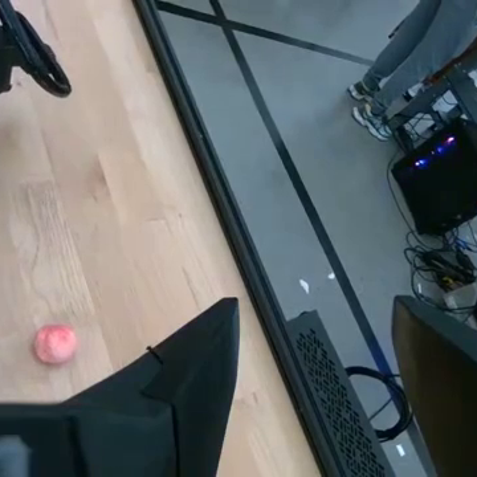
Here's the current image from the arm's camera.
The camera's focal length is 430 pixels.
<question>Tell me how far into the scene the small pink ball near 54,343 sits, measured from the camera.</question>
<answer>Approximately 31.4cm.</answer>
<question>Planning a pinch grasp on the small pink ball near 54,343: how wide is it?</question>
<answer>I'd say 3.0cm.</answer>
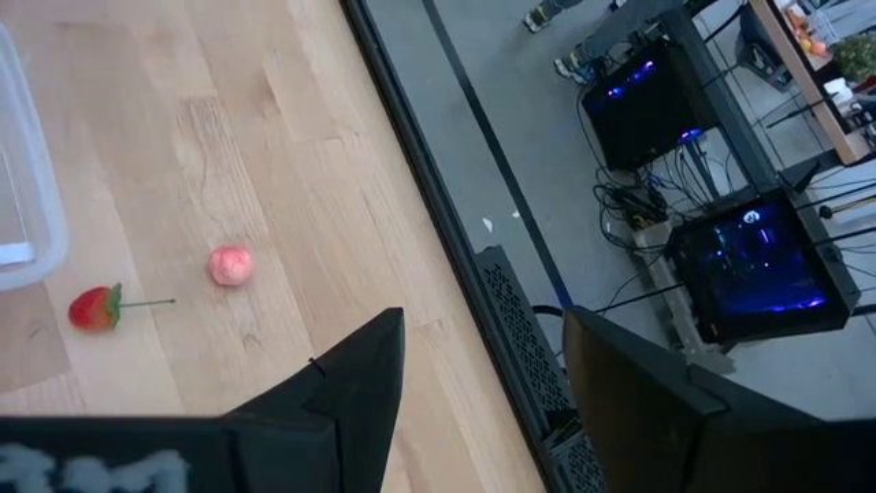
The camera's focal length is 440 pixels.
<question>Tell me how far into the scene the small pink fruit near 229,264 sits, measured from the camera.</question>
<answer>Approximately 31.0cm.</answer>
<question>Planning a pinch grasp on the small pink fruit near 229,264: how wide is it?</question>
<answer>I'd say 3.0cm.</answer>
